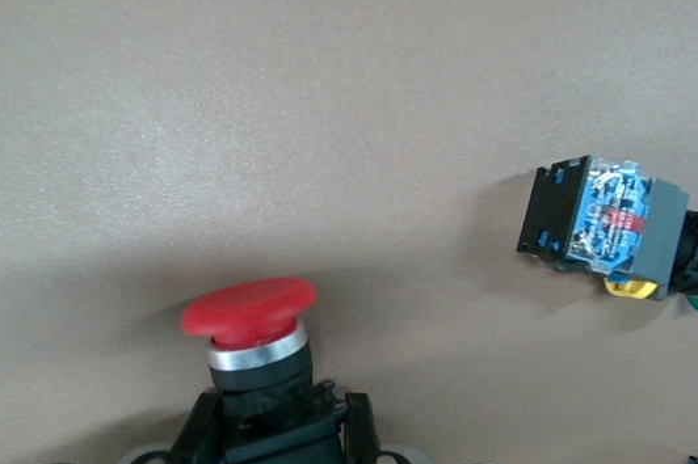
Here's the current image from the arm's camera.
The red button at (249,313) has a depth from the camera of 14 centimetres.
